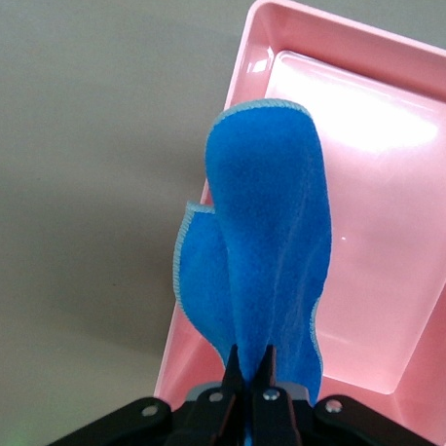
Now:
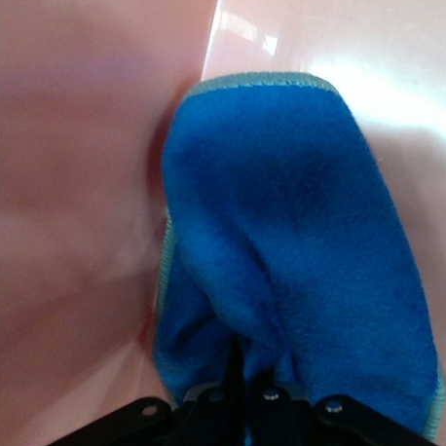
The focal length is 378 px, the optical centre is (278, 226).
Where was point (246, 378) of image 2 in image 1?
on the gripper
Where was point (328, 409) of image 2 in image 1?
on the gripper
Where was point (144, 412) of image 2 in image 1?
on the gripper
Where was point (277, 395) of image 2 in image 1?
on the gripper
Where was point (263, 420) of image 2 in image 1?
on the gripper
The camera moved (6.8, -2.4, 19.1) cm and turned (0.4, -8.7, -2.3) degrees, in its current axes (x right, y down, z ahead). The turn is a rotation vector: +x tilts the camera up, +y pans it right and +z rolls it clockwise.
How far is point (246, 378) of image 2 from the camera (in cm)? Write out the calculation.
Match in image 1: it moves with the camera, so can't triangulate
Depth ≈ 13.7 cm
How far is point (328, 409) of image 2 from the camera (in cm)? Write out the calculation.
Match in image 1: it moves with the camera, so can't triangulate
Depth ≈ 10.7 cm
